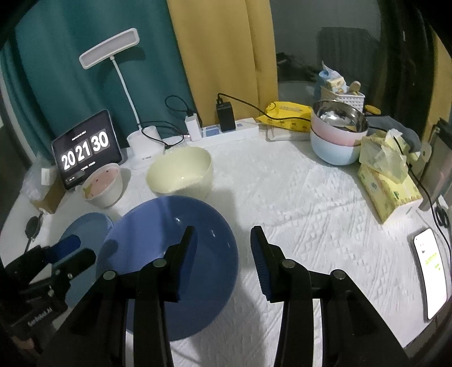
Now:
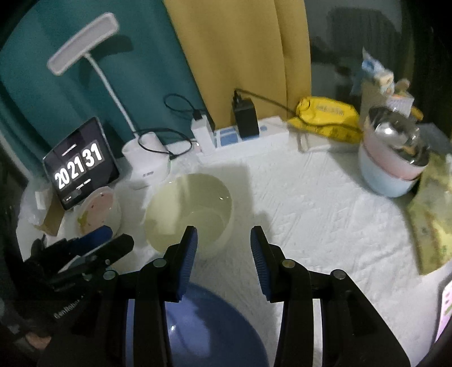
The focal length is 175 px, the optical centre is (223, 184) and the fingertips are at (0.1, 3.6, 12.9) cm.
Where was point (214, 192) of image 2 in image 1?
[200, 159]
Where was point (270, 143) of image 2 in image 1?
[244, 135]
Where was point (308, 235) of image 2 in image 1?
[270, 190]
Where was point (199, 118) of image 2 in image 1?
[190, 115]
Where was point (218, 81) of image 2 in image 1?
[206, 87]
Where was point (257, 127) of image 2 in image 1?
[234, 123]
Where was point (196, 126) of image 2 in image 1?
[188, 119]
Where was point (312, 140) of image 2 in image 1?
[277, 132]
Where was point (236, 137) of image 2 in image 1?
[218, 131]
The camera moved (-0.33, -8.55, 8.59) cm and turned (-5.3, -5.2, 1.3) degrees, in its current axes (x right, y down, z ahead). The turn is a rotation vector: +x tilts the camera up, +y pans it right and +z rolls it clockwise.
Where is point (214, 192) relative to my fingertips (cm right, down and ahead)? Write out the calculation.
Same point in image 1: (200, 159)
Lens distortion: small
Corrected for the turn = (200, 159) rotated by (5.3, 5.2, -1.3) degrees = (215, 143)
Shift in y = 143 - 192 = -49 px
Pixels from centre = 143 - 184 = -41 px
Depth = (focal length * move down - pixels from centre * move ahead) / shift = (175 * (-8.55) - (-41) * 8.59) / (-49) = (-1496.25 - (-352.19)) / (-49) = -1144.06 / (-49) = 23.3 cm
Right of the camera: about -1.3 cm
Down from the camera: about 1.2 cm
From the fingertips = (right, down, depth) - fingertips = (-1.3, 1.2, 23.3) - (0.1, 3.6, 12.9) = (-1.4, -2.4, 10.4) cm
Between the fingers? no
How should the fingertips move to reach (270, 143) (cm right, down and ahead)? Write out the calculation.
Same point in image 1: (244, 135)
Lens distortion: small
Corrected for the turn = (244, 135) rotated by (5.3, 5.2, -1.3) degrees = (260, 115)
Shift in y = 115 - 143 = -28 px
Pixels from centre = 115 - 184 = -69 px
Depth = (focal length * move down - pixels from centre * move ahead) / shift = (175 * (-8.55) - (-69) * 8.59) / (-28) = (-1496.25 - (-592.71)) / (-28) = -903.54 / (-28) = 32.3 cm
Right of the camera: about 9.1 cm
Down from the camera: about -7.9 cm
From the fingertips = (right, down, depth) - fingertips = (9.1, -7.9, 32.3) - (0.1, 3.6, 12.9) = (9.0, -11.5, 19.4) cm
Between the fingers? no
